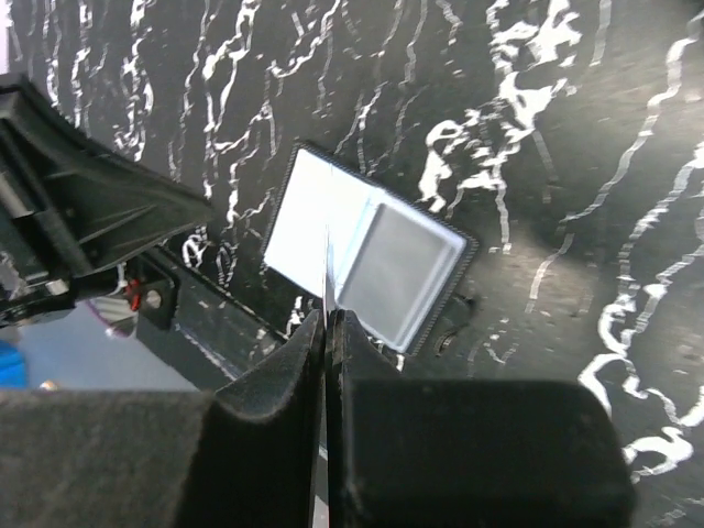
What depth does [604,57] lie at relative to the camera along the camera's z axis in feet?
0.721

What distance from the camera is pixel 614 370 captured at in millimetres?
248

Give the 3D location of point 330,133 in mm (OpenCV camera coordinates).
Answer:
(-16, -98, 314)

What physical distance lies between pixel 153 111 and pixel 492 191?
32.9 centimetres

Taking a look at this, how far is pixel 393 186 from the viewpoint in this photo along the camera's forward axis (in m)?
0.297

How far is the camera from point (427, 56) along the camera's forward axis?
0.875 ft

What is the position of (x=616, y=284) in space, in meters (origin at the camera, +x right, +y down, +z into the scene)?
(0.147, 0.009, 0.238)

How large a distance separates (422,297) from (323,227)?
0.292ft

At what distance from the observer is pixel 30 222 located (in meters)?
0.227

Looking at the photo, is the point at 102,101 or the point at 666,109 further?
the point at 102,101

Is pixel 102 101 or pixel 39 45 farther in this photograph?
pixel 39 45

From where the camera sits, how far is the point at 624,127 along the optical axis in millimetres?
222

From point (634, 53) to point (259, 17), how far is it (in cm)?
25.4

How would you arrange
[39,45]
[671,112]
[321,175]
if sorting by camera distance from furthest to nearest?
[39,45] > [321,175] > [671,112]

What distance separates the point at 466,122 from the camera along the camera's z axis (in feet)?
0.861

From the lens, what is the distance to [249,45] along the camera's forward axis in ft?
1.100

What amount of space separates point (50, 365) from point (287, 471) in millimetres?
768

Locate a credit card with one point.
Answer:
(328, 259)
